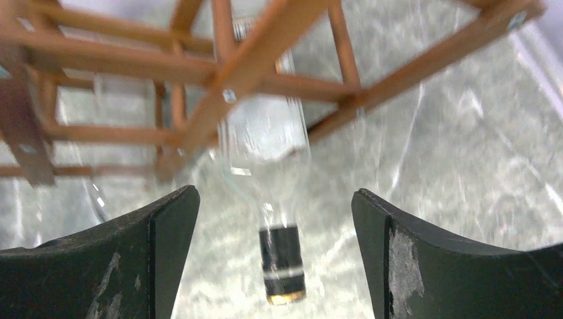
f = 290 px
- Now determine: the surface at [168, 203] or the surface at [326, 141], which is farther from the camera?
- The surface at [326, 141].
- whether the surface at [467, 284] is farther from the viewer than the surface at [371, 242]
- Nope.
- Given the surface at [294, 62] and the surface at [232, 104], return the one farther from the camera.
- The surface at [294, 62].
